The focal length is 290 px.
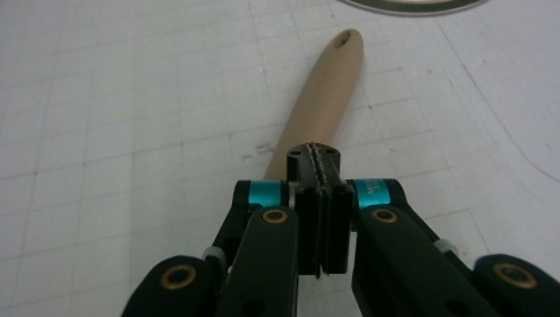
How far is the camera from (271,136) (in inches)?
5.55

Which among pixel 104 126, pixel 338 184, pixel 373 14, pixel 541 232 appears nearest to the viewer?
pixel 338 184

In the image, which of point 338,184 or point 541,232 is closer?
point 338,184

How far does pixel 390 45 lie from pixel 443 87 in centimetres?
3.7

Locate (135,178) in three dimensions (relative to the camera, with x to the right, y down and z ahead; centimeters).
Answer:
(-6.7, 0.9, 13.6)

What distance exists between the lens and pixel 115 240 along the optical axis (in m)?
0.124

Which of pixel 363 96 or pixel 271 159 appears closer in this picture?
pixel 271 159

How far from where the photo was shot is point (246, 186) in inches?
3.23

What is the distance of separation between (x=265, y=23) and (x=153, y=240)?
13.3cm

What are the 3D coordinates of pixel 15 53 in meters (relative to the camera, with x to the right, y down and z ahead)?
(-0.159, -0.063, 0.176)

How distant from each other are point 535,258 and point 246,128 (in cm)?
13.0

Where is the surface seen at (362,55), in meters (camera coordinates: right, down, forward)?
(0.043, -0.054, 0.154)

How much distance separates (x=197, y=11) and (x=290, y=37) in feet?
0.206

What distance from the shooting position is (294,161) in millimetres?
92

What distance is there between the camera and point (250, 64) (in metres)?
0.161

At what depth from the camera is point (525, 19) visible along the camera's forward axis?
164 mm

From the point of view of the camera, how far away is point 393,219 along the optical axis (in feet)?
0.214

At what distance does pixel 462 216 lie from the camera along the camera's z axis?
0.394ft

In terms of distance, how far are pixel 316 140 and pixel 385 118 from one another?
4.5cm

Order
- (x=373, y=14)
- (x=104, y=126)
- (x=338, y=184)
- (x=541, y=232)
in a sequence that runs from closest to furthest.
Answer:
1. (x=338, y=184)
2. (x=541, y=232)
3. (x=104, y=126)
4. (x=373, y=14)

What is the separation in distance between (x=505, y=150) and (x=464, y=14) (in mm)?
88

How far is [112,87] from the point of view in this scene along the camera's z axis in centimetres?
16.0

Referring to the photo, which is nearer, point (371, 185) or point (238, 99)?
point (371, 185)
